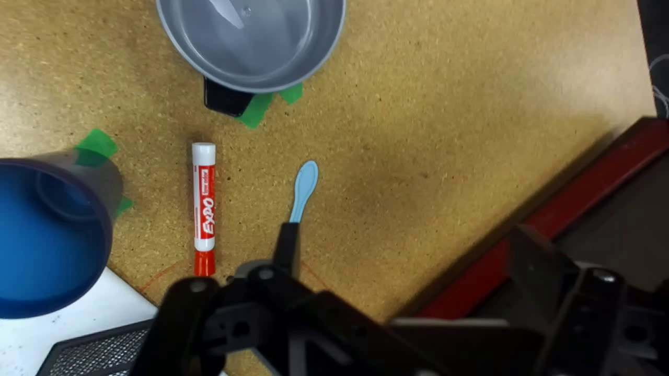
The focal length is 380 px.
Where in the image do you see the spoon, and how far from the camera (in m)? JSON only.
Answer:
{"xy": [306, 183], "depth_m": 0.355}

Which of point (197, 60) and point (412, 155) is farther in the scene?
point (412, 155)

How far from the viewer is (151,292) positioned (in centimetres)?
33.9

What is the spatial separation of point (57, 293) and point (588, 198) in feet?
1.505

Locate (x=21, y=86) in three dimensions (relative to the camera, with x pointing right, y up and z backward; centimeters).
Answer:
(-22.2, 7.4, -27.2)

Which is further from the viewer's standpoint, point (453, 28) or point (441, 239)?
point (441, 239)

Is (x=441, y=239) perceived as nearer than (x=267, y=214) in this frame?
No

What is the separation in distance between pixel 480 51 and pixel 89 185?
1.137 ft

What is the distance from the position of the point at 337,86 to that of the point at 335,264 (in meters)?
0.174

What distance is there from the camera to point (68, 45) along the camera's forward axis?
0.902 feet

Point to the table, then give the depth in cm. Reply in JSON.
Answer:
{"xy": [418, 130], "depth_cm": 37.6}

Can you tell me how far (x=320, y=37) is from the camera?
0.300m

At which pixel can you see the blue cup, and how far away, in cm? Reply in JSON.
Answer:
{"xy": [44, 238], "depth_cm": 25.9}

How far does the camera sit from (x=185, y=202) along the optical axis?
32.8 cm

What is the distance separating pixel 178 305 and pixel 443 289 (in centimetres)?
38.9

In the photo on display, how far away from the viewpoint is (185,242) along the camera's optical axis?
33.7 cm

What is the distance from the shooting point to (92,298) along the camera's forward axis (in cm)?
32.2

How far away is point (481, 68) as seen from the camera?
378 millimetres

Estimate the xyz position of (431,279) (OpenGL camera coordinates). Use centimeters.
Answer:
(11.0, -10.1, -43.2)

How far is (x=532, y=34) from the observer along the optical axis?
38.4 cm
